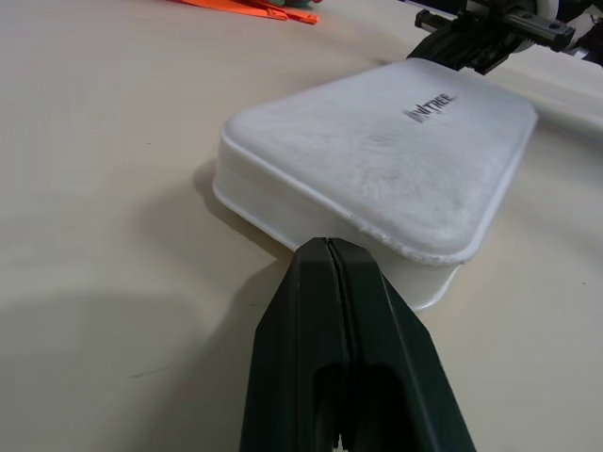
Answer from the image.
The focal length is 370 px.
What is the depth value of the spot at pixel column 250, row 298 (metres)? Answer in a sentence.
That's 0.106 meters.
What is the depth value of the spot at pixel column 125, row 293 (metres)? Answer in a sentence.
That's 0.099 meters.
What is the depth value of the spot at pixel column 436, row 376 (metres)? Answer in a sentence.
That's 0.059 meters.
